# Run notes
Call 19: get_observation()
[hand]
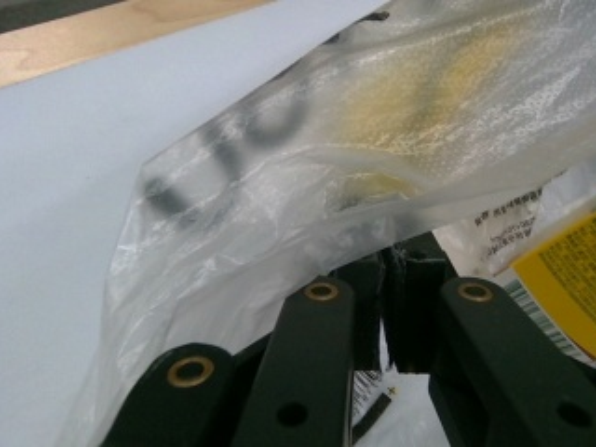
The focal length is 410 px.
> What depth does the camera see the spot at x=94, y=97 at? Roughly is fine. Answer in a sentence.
The photo places the spot at x=94, y=97 at a depth of 177 mm.
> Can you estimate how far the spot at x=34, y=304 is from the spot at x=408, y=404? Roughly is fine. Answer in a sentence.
The distance of the spot at x=408, y=404 from the spot at x=34, y=304 is about 123 mm.
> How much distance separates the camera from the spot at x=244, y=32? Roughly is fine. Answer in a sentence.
Along the camera's viewing axis, the spot at x=244, y=32 is 215 mm out.
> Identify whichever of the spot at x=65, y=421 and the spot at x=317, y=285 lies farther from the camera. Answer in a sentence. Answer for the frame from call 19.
Between the spot at x=65, y=421 and the spot at x=317, y=285, the more distant from the lens is the spot at x=65, y=421.
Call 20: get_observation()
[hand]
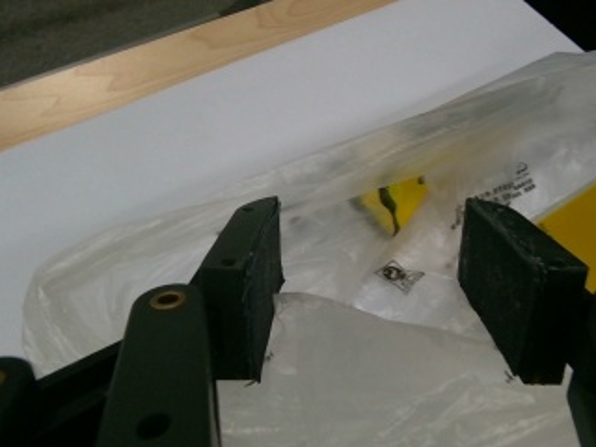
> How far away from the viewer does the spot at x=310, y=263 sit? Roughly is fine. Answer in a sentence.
The camera is separated from the spot at x=310, y=263 by 198 mm.
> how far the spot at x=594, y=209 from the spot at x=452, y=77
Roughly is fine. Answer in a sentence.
The 3D distance between the spot at x=594, y=209 and the spot at x=452, y=77 comes to 190 mm.
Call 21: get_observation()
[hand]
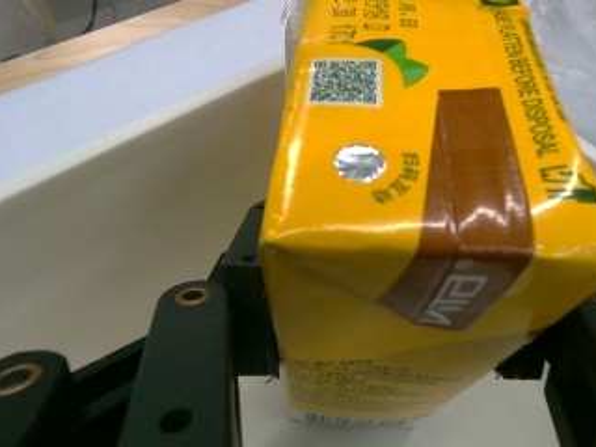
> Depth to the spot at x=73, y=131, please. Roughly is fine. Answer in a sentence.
In this image, the depth of the spot at x=73, y=131 is roughly 201 mm.
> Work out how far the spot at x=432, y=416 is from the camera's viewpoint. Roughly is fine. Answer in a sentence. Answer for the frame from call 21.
The spot at x=432, y=416 lies at roughly 132 mm from the camera.
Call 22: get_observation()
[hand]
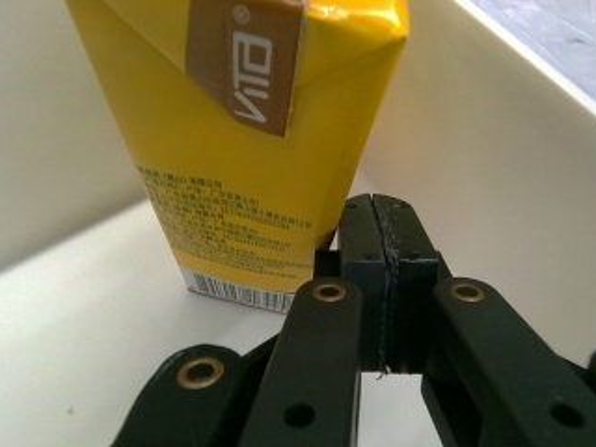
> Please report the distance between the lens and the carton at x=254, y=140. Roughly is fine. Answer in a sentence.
Looking through the camera, the carton at x=254, y=140 is about 76 mm away.
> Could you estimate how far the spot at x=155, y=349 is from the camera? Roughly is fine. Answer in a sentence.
The range from the camera to the spot at x=155, y=349 is 132 mm.
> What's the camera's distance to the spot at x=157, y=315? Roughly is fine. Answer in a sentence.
In this image, the depth of the spot at x=157, y=315 is roughly 136 mm.
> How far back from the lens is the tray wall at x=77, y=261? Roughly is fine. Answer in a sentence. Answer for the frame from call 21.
The tray wall at x=77, y=261 appears at a camera distance of 100 mm.
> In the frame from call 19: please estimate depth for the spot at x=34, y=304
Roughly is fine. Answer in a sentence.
The spot at x=34, y=304 has a depth from the camera of 133 mm.
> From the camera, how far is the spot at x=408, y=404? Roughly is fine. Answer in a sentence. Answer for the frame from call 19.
The photo places the spot at x=408, y=404 at a depth of 129 mm.
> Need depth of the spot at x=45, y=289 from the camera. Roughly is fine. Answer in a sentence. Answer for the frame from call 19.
The photo places the spot at x=45, y=289 at a depth of 135 mm.
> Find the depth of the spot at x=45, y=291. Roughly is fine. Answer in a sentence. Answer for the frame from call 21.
The depth at the spot at x=45, y=291 is 100 mm.
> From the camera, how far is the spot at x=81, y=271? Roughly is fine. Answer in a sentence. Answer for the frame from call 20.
The range from the camera to the spot at x=81, y=271 is 188 mm.
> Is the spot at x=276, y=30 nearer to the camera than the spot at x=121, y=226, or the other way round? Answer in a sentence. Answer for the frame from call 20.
The spot at x=121, y=226 and the spot at x=276, y=30 differ in depth, and the closer of them is the spot at x=121, y=226.
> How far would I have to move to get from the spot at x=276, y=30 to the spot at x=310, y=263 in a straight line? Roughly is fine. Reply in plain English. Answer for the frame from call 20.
Straight-line distance, the spot at x=276, y=30 to the spot at x=310, y=263: 201 mm.
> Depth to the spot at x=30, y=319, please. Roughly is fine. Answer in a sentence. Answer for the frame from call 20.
The distance between the lens and the spot at x=30, y=319 is 176 mm.
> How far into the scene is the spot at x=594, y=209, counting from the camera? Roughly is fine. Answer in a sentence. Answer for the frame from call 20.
In camera coordinates, the spot at x=594, y=209 has a depth of 131 mm.
